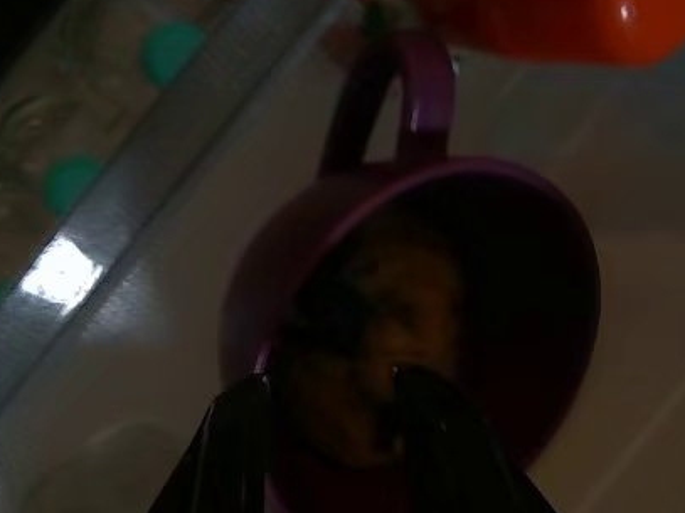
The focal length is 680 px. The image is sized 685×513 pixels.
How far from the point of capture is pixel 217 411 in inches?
3.56

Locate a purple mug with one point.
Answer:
[414,342]

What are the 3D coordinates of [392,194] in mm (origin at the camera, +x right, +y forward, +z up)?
(9, 129, 12)

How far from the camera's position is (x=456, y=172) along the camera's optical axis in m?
0.135

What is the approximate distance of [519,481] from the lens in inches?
3.15

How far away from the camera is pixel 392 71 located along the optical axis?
0.504 ft

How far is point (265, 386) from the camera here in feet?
0.343

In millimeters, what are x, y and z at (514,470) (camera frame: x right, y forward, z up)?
(20, 82, -26)

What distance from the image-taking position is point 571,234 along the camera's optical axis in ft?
0.525

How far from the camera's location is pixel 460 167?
133 millimetres

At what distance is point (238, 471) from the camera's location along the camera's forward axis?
0.077 meters
